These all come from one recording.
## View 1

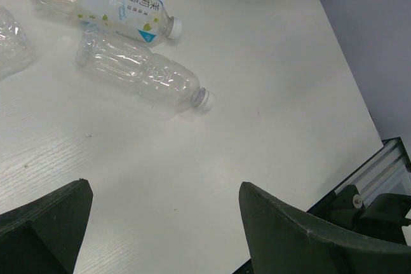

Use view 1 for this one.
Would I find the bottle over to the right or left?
Left

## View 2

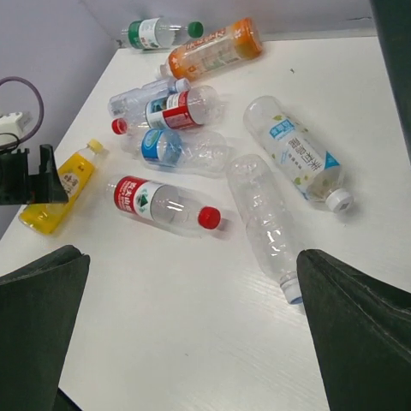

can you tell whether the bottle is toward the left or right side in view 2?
Right

